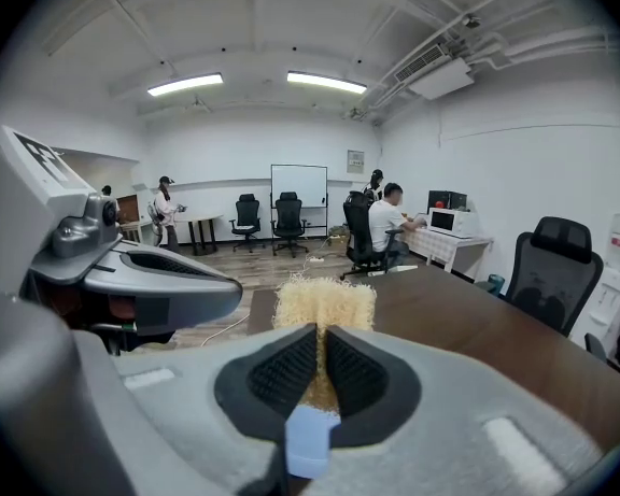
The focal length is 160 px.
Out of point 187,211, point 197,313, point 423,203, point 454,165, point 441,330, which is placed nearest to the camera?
point 197,313

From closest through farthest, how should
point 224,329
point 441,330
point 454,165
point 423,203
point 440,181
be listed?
point 441,330, point 224,329, point 454,165, point 440,181, point 423,203

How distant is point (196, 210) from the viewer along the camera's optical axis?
3325mm

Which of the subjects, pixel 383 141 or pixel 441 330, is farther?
pixel 383 141

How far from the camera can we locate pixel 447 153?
1.996 m

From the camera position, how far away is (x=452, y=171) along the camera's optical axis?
6.473 ft

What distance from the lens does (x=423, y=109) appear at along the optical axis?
7.214 feet

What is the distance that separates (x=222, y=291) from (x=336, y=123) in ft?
15.315

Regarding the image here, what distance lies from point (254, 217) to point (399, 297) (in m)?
3.474

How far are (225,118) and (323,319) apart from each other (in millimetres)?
4532

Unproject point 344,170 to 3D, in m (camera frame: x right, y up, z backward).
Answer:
(0.883, 1.987, -3.858)

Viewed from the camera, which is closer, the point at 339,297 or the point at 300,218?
the point at 339,297

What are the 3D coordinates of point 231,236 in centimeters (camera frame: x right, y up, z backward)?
(-184.6, 27.3, -366.0)

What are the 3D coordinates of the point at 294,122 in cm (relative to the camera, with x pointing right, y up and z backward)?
(-40.0, 296.4, -325.6)

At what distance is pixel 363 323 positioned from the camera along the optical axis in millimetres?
106

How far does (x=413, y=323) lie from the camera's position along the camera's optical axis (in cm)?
36.0

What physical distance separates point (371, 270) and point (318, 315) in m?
2.197

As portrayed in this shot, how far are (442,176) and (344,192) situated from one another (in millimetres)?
2332

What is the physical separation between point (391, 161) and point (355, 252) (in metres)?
3.078

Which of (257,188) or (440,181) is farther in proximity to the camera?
(257,188)

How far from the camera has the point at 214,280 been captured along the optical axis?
11.7 centimetres

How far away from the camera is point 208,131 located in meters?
2.900

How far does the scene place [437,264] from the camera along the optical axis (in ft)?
7.835
